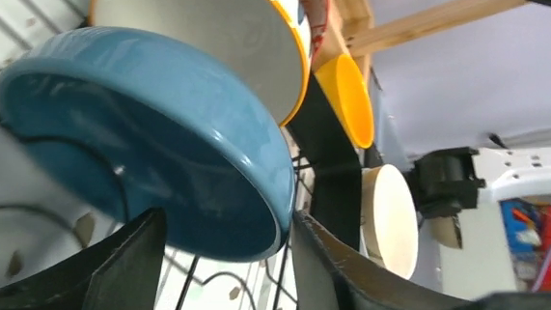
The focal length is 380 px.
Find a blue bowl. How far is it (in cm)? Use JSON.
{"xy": [136, 120], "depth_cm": 17.5}
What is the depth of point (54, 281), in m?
0.078
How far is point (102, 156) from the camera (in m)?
0.185
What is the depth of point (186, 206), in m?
0.190
